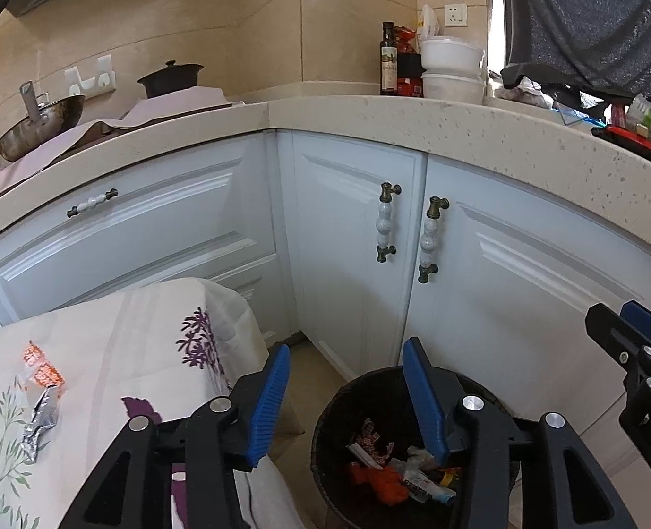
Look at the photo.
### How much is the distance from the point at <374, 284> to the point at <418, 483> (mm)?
Around 345 mm.

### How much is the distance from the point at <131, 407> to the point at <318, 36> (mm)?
Around 828 mm.

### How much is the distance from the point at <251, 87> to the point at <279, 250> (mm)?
Around 625 mm.

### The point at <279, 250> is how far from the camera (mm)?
Around 760 mm.

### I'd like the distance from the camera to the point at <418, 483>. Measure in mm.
Around 328 mm.

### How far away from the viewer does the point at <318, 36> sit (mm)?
Around 585 mm.

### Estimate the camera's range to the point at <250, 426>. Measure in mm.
Around 72 mm.

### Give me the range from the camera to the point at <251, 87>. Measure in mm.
Around 875 mm.

